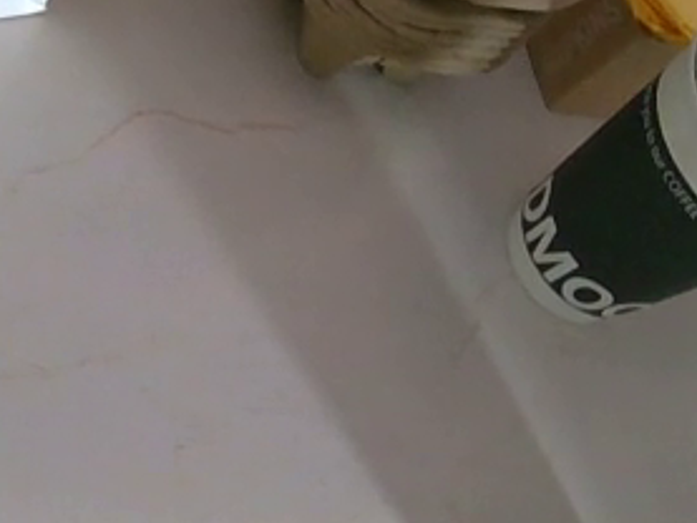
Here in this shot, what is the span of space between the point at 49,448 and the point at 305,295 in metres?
0.118

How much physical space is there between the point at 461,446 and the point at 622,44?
0.651 feet

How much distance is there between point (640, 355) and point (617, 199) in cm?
9.6

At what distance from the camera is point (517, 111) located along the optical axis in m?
0.482

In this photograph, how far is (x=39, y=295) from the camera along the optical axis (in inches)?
12.37

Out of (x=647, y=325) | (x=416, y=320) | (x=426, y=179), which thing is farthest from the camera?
(x=647, y=325)

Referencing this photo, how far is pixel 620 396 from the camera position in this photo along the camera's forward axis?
1.430ft

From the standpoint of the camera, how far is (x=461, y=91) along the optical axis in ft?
1.537

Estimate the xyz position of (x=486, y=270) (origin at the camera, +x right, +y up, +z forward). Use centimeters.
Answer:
(5.6, -0.4, 42.7)

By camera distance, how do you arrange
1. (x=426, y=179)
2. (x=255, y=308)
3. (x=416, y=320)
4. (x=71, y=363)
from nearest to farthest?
1. (x=71, y=363)
2. (x=255, y=308)
3. (x=416, y=320)
4. (x=426, y=179)

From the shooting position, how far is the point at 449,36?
0.384 metres

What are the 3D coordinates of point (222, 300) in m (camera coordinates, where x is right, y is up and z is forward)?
(-0.045, -0.014, 0.352)

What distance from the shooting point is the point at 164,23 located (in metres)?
0.394

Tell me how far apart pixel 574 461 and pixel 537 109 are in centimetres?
17.2

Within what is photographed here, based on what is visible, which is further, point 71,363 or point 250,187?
point 250,187

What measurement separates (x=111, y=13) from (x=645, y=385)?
271 mm

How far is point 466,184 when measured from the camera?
1.456ft

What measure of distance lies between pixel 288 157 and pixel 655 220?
13.6 centimetres

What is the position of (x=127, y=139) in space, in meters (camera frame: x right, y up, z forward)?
(-0.081, 0.045, 0.360)

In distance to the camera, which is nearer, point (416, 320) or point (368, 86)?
point (416, 320)

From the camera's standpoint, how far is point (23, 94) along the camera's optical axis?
344 millimetres

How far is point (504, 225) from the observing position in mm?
445

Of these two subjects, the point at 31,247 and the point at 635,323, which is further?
the point at 635,323
